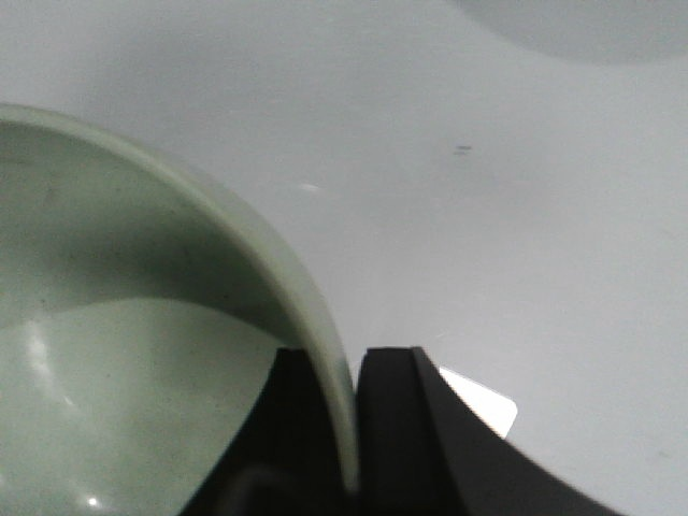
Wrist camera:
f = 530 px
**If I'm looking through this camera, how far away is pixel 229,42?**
222 mm

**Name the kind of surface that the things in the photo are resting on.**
A plain, light grey surface

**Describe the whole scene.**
A pale green, round, bowl-like object fills much of the left side, with dark gripper fingers at its rim near the bottom. Beneath them is a smooth, light grey surface with a few small marks. A small white object with a rounded corner shows beside the gripper, and part of a grey rounded shape is at the top right.

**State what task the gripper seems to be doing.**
Gripping the rim of a bowl

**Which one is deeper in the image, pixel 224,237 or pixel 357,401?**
pixel 224,237

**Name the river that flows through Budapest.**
The Danube flows through Budapest.

